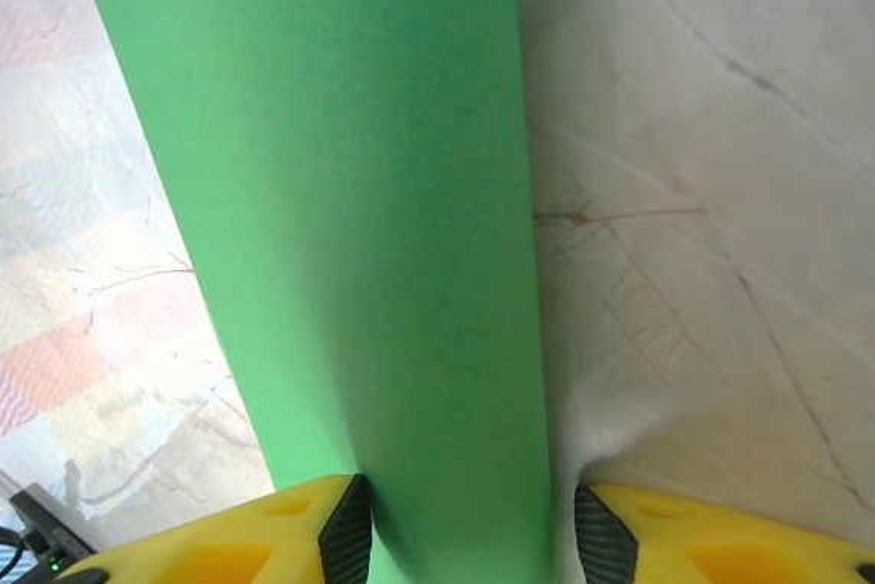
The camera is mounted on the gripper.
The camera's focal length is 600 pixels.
Prompt: Is the paper seen at <355, 215> less than 10 cm from the gripper's fingertips?
Response: yes

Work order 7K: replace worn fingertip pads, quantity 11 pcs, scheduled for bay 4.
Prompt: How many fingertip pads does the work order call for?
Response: The work order calls for 11 fingertip pads.

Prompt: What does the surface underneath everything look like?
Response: It's a pale, marble-like surface with brownish veins running through it.

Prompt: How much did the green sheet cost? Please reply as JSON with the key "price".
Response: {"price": "can't tell from the photo"}

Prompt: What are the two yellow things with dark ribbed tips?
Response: The gripper's fingers

